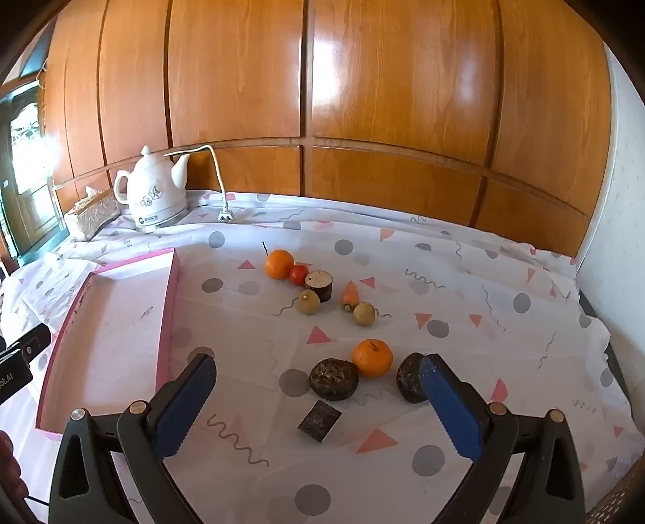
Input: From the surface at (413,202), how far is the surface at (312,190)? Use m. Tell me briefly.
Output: The estimated distance from the surface at (312,190) to the surface at (413,202) is 0.223 m.
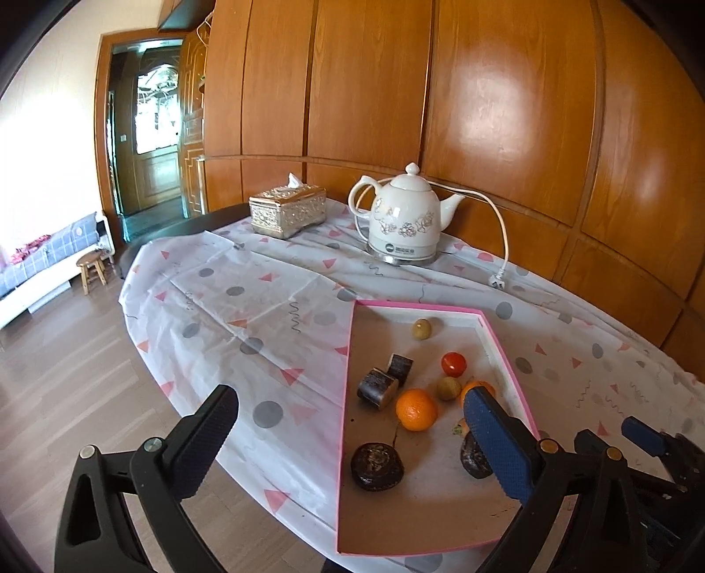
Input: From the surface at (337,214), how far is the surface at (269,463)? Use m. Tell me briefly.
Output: The estimated distance from the surface at (269,463) to the surface at (337,214) is 0.662 m.
